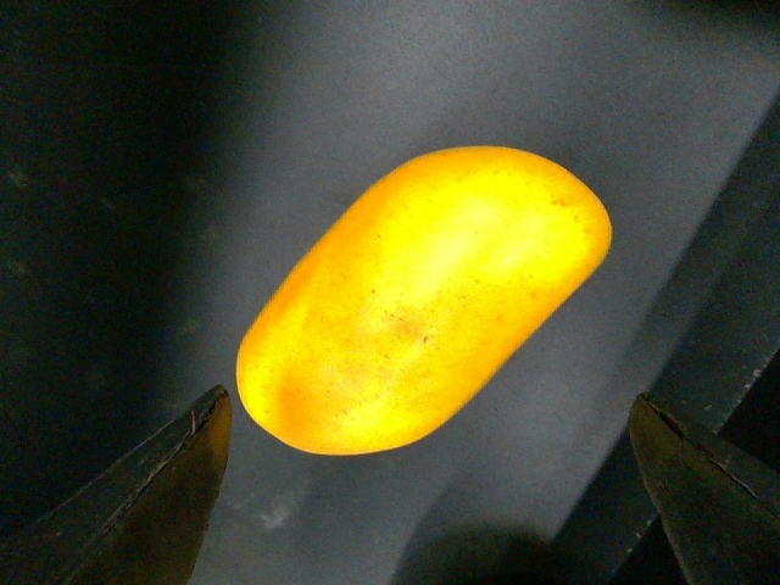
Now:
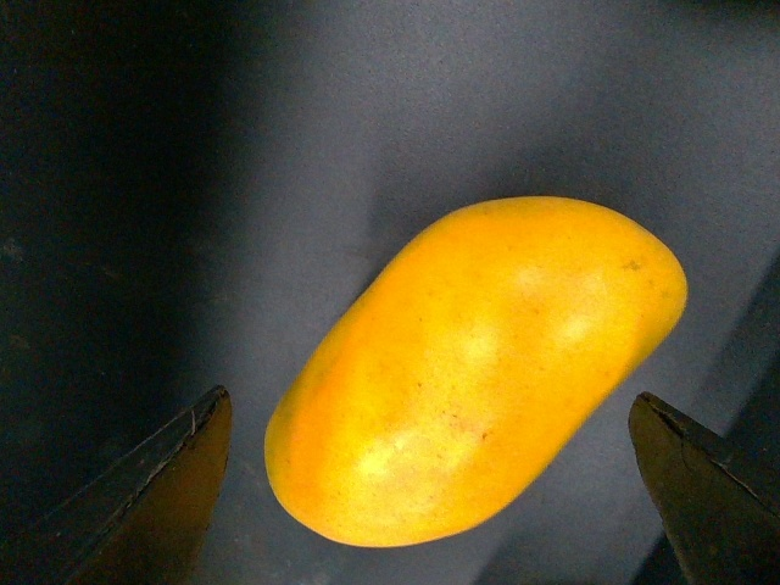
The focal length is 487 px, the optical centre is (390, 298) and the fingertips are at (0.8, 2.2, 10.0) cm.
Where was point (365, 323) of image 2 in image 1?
[332, 242]
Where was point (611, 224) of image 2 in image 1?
[546, 169]
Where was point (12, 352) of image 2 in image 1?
[8, 276]
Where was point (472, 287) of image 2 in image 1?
[425, 210]
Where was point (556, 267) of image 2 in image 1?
[496, 198]
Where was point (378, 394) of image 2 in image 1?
[338, 300]
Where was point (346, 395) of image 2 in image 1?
[311, 302]
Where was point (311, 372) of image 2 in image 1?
[284, 289]
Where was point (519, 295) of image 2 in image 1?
[463, 220]
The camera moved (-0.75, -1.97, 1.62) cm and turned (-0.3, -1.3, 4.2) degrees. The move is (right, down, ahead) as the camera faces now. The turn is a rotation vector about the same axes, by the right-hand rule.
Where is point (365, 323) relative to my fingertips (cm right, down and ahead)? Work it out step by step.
Same point in image 1: (332, 242)
Lens distortion: small
With the camera's turn undone = (332, 242) rotated by (0.3, 1.3, -4.2) degrees = (339, 244)
Disparity in y = 244 - 323 = -79 px
Pixels from centre = 244 - 298 = -54 px
Depth = (focal length * move down - pixels from centre * move ahead) / disparity = (487 * (-1.97) - (-54) * 1.62) / (-79) = (-959.39 - (-87.48)) / (-79) = -871.91 / (-79) = 11.0 cm
Right of the camera = (x - centre x) * depth / focal length = (365 - 390) * 11.0 / 487 = -0.6 cm
Down from the camera = (y - centre y) * depth / focal length = (323 - 298) * 11.0 / 487 = 0.6 cm
Offset = (right, down, depth) - fingertips = (-0.6, 0.6, 11.0) - (0.8, 2.2, 10.0) = (-1.4, -1.6, 1.0) cm
Is that point where the fingertips would close? no
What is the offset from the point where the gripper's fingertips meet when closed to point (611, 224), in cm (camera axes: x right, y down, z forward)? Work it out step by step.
Same point in image 1: (546, 169)
Lens distortion: small
With the camera's turn undone = (546, 169) rotated by (0.3, 1.3, -4.2) degrees = (548, 154)
Disparity in y = 154 - 224 = -70 px
Pixels from centre = 154 - 298 = -144 px
Depth = (focal length * move down - pixels from centre * move ahead) / disparity = (487 * (-1.97) - (-144) * 1.62) / (-70) = (-959.39 - (-233.28)) / (-70) = -726.11 / (-70) = 10.4 cm
Right of the camera = (x - centre x) * depth / focal length = (611 - 390) * 10.4 / 487 = 4.7 cm
Down from the camera = (y - centre y) * depth / focal length = (224 - 298) * 10.4 / 487 = -1.6 cm
Offset = (right, down, depth) - fingertips = (4.7, -1.6, 10.4) - (0.8, 2.2, 10.0) = (3.9, -3.8, 0.4) cm
Is that point where the fingertips would close? no
